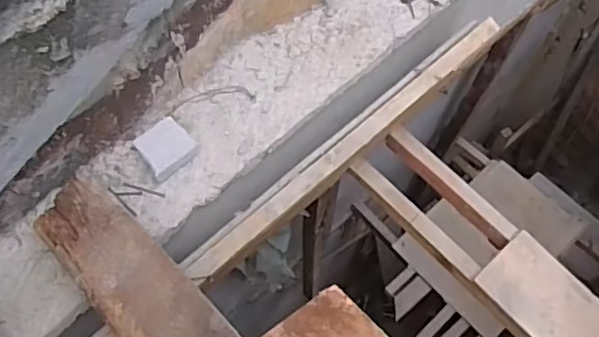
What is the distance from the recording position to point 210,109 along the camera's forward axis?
0.952 meters

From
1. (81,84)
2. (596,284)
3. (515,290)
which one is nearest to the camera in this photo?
(81,84)

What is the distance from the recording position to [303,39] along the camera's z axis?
1024 mm

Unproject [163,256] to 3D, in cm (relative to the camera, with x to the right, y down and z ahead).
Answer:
(-18.3, 11.8, 77.6)

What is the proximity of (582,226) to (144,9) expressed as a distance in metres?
2.209

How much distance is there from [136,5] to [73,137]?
0.225m

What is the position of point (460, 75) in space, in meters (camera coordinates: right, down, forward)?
(0.636, -0.365, 2.282)

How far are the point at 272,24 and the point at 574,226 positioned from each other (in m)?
1.897

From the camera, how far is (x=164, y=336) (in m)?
0.724

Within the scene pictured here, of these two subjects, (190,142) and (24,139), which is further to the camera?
(190,142)

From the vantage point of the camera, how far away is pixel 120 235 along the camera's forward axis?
0.795 meters

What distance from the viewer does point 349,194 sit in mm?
2464

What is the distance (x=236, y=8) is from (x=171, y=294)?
0.460 m

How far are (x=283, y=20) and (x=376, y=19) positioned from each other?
0.554 feet

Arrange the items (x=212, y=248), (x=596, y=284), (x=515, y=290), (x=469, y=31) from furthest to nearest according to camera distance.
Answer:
(x=596, y=284)
(x=515, y=290)
(x=469, y=31)
(x=212, y=248)

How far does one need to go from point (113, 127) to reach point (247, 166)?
0.707 feet

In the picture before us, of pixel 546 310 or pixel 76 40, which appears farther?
pixel 546 310

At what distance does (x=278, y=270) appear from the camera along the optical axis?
1.579 metres

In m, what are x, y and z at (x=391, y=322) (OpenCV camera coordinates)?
(0.364, 0.611, 2.289)

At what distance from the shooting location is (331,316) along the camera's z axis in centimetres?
72.2

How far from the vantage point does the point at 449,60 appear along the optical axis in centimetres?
101.4

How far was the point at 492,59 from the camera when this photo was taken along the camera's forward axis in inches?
78.81

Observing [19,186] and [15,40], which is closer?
[15,40]
